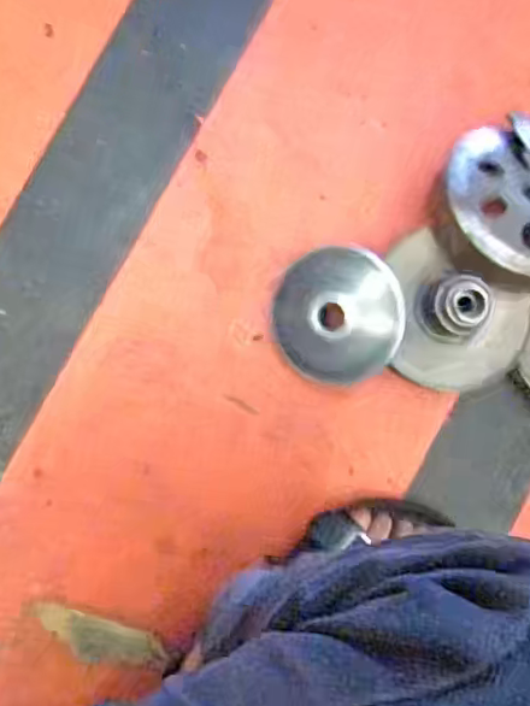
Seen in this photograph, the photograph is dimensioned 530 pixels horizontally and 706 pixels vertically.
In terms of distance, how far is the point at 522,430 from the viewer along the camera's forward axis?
61.7 cm

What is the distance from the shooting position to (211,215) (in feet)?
2.073

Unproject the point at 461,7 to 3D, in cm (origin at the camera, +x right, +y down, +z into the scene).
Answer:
(17.5, -30.7, 64.9)

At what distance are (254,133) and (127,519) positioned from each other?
35.1 centimetres

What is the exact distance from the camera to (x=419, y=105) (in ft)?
2.127

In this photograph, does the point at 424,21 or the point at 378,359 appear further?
the point at 424,21

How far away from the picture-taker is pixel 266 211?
637 mm

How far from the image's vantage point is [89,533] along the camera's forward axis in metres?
0.633

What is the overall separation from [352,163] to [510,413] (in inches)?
10.10

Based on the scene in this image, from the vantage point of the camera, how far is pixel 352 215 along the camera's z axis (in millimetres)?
642

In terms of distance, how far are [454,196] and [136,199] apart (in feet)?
0.866

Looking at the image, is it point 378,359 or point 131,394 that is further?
point 131,394

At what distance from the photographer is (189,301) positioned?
2.067ft

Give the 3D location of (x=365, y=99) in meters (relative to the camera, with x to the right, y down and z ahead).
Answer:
(0.089, -0.224, 0.647)

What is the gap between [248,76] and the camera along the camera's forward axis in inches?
24.86

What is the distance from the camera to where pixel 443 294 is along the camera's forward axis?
0.566 m

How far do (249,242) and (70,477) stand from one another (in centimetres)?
25.3

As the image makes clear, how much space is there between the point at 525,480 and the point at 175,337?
1.070 feet

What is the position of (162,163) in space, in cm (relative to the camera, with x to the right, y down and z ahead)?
(-8.7, -16.1, 62.7)

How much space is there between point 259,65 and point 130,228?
17.9 cm
